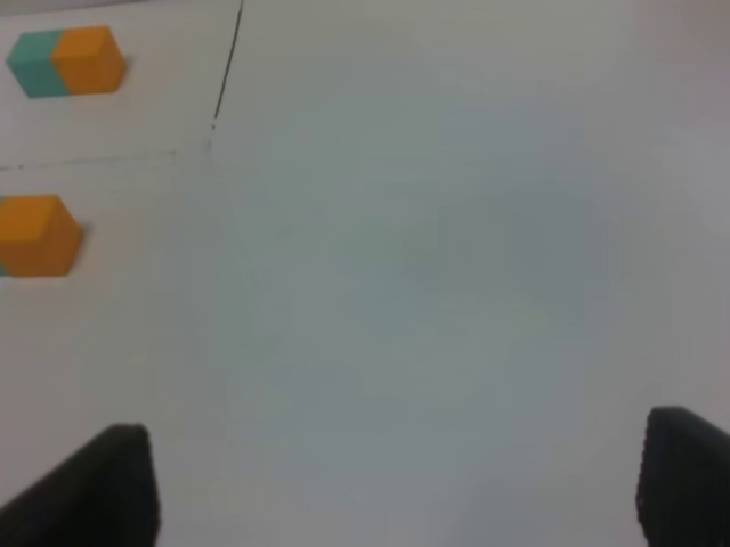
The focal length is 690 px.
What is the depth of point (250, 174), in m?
0.51
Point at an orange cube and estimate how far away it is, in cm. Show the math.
Location: (87, 59)
Edges: (53, 63), (123, 58)
Apparent size = √((123 - 53)² + (63 - 58)²) = 70 px
Actual size ≈ 5.8 cm
Distance from the camera = focal length · actual size / apparent size = 690 · 5.8 / 70 = 57.2 cm
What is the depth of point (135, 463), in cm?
11.1
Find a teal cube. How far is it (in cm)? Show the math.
Location: (29, 62)
Edges: (33, 32), (40, 96)
Apparent size = √((40 - 33)² + (96 - 32)²) = 64 px
Actual size ≈ 5.5 cm
Distance from the camera = focal length · actual size / apparent size = 690 · 5.5 / 64 = 59.3 cm
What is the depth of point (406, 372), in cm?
39.6
